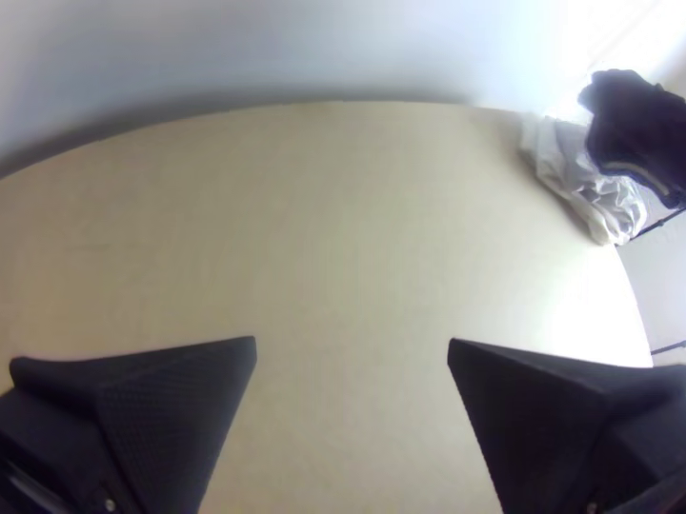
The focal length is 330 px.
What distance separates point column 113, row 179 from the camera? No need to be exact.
About 0.29 meters
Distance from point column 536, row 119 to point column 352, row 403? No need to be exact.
About 0.66 meters
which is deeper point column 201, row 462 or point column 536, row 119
Point column 536, row 119
